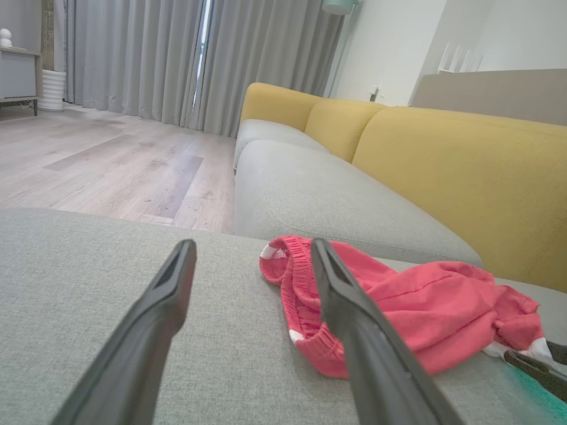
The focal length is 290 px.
How far into the scene is the spot at <173, 39>, counting from the camera?
1. 140.5 centimetres
2. 308.8 centimetres
3. 678.6 centimetres
=> 2.
What depth would a depth sensor at the camera report for the spot at <44, 217>?
1. 58.8 centimetres
2. 103.7 centimetres
3. 33.4 centimetres
=> 3.
depth from camera for the spot at <438, 331>
1. 36.8 centimetres
2. 53.8 centimetres
3. 17.2 centimetres
4. 25.2 centimetres
=> 4.
